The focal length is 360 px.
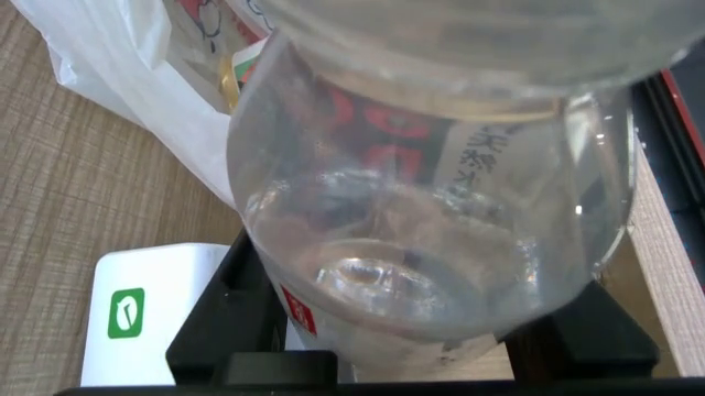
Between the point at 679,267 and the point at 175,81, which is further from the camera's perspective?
the point at 679,267

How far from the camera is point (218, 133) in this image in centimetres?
14.9

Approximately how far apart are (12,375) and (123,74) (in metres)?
0.116

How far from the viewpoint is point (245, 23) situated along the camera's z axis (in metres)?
0.284

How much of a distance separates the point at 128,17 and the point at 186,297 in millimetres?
101

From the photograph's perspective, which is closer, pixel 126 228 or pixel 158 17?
pixel 158 17

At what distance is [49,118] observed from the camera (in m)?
0.153

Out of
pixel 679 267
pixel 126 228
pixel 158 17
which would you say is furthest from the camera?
pixel 679 267

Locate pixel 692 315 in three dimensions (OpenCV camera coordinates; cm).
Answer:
(20.7, 7.3, 21.3)

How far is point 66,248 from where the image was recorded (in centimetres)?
15.0

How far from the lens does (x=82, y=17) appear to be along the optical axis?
129mm

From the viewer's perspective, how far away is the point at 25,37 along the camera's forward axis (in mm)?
150

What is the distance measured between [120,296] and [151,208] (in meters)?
0.058

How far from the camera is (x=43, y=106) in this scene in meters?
0.152

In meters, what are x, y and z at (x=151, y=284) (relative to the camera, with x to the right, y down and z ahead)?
(-0.080, 0.036, 0.142)

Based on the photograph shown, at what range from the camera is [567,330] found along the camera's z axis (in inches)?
2.79

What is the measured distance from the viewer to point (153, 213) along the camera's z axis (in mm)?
190

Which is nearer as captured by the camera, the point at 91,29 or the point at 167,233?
the point at 91,29

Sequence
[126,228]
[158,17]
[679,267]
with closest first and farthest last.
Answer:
[158,17] → [126,228] → [679,267]

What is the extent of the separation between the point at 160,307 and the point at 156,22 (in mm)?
106

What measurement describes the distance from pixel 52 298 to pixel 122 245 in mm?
36

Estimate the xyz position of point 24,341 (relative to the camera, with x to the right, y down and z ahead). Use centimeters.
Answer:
(-12.1, 5.5, 13.1)

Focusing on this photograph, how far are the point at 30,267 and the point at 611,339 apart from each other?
188mm
